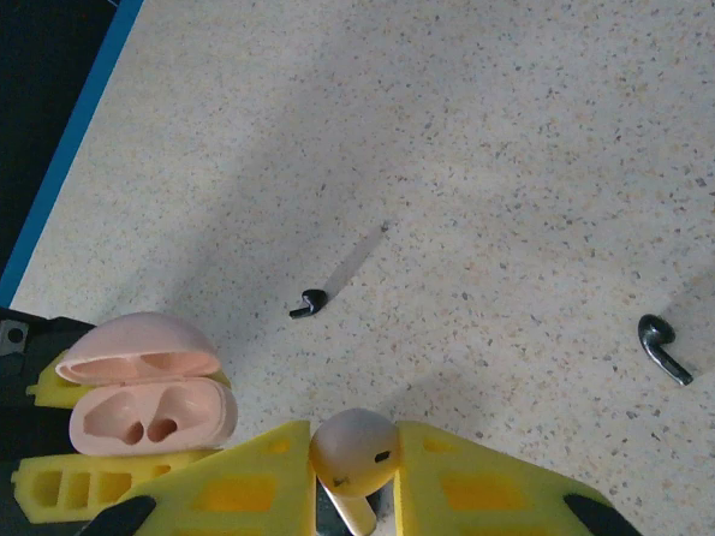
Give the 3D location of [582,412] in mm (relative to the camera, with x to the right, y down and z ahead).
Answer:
(106, 69, 223)

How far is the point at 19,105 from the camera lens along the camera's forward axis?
580 mm

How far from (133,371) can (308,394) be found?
17.1 cm

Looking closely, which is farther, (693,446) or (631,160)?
(631,160)

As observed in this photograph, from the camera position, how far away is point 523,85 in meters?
0.283

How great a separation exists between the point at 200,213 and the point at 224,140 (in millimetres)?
70

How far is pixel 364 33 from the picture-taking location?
363 millimetres

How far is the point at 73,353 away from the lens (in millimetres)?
135

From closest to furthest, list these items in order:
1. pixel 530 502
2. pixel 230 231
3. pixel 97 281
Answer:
1. pixel 530 502
2. pixel 230 231
3. pixel 97 281

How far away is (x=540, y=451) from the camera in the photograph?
0.227 m

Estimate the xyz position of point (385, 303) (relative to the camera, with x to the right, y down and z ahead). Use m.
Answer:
(0.017, 0.022, 0.293)

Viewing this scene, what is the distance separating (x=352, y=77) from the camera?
0.357 metres

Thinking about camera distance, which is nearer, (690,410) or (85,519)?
(85,519)

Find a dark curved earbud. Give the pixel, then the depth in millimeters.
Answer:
(310, 301), 309 millimeters

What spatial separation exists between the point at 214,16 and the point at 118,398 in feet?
1.510

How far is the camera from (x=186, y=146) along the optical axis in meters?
0.447

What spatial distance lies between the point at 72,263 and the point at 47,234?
0.282ft

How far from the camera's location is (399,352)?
0.914 feet

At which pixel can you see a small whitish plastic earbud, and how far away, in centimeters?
(353,451), 8.0 centimeters
